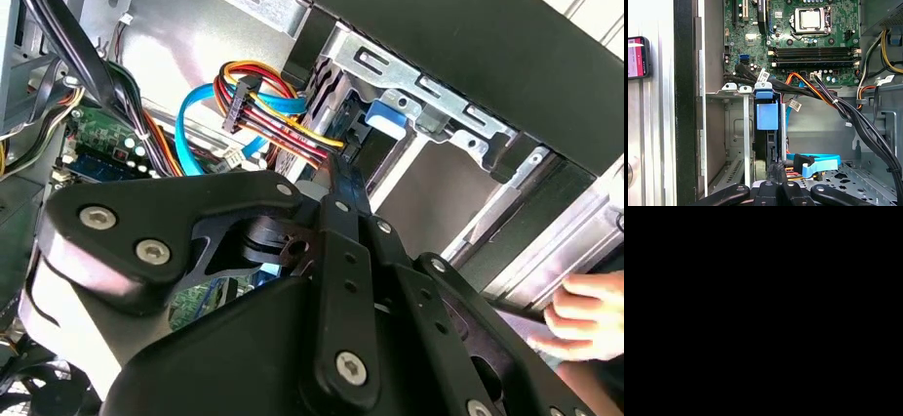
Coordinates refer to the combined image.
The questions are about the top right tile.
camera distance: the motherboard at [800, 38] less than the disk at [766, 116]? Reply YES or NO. NO.
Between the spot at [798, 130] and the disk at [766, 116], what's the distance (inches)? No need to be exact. Just about 7 in.
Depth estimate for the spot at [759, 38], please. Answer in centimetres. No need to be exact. The camera is 31 cm from the spot at [759, 38].
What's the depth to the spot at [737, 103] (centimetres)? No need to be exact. 33 cm, roughly.
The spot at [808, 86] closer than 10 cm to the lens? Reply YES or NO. NO.
